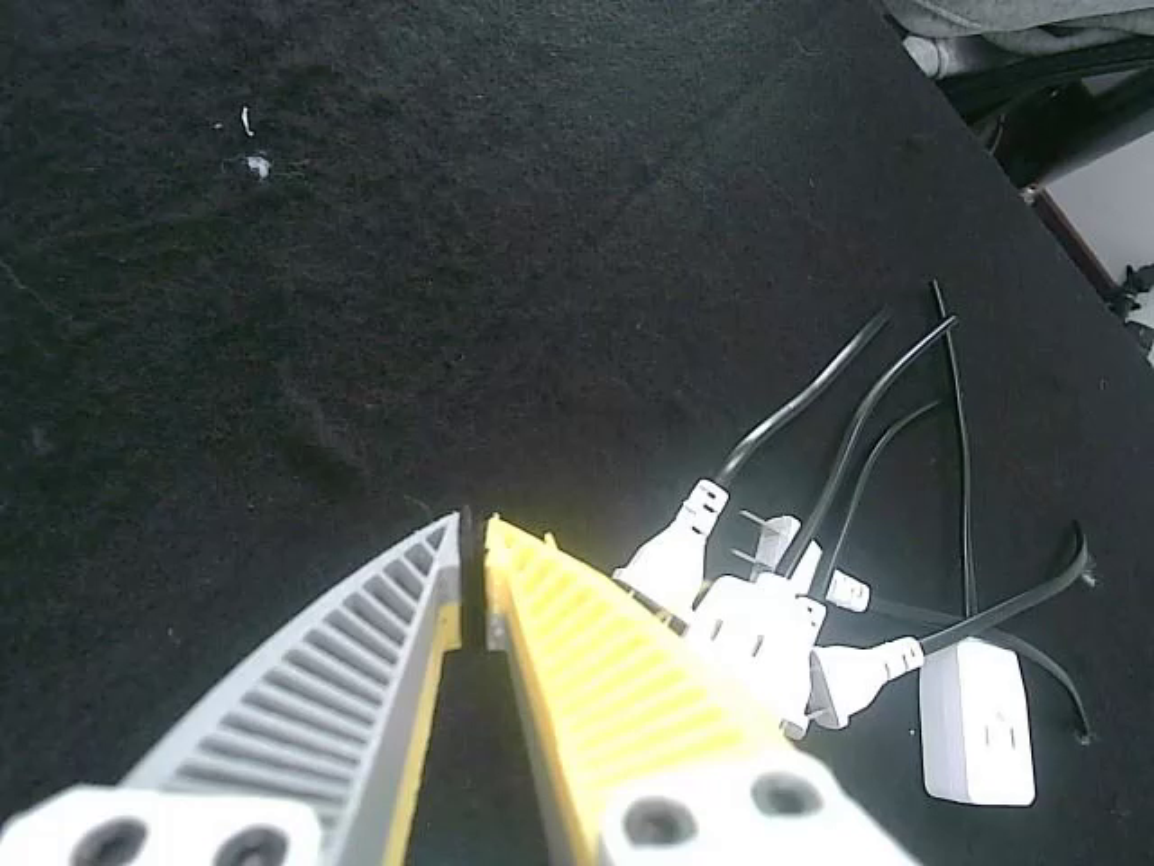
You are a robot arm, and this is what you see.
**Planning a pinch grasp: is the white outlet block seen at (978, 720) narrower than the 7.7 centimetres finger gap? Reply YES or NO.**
YES

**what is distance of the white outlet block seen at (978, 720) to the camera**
~9.9 inches

